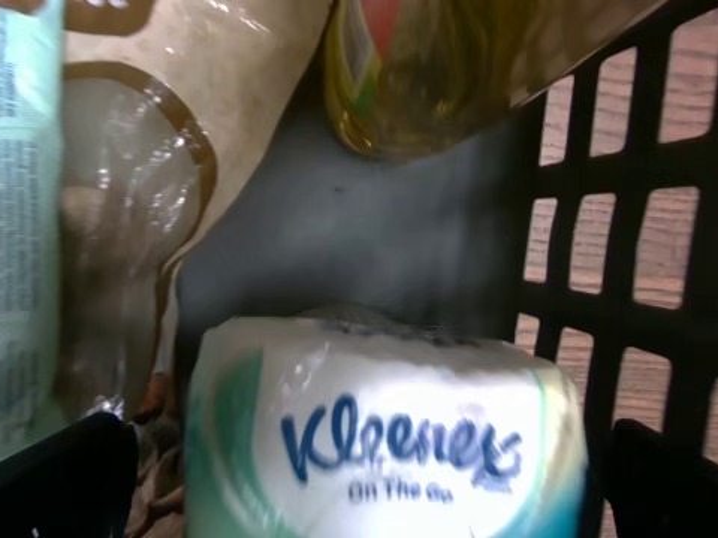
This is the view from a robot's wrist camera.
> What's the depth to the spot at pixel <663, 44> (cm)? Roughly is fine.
Maybe 10 centimetres.
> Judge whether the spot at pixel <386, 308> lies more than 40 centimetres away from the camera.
No.
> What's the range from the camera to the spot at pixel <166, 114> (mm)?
Around 139 millimetres.
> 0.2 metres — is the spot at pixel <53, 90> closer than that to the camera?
Yes.
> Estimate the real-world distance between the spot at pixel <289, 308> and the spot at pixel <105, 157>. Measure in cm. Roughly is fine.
It comes to 7 centimetres.
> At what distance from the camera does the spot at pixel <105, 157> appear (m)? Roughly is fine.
Its depth is about 0.13 metres.
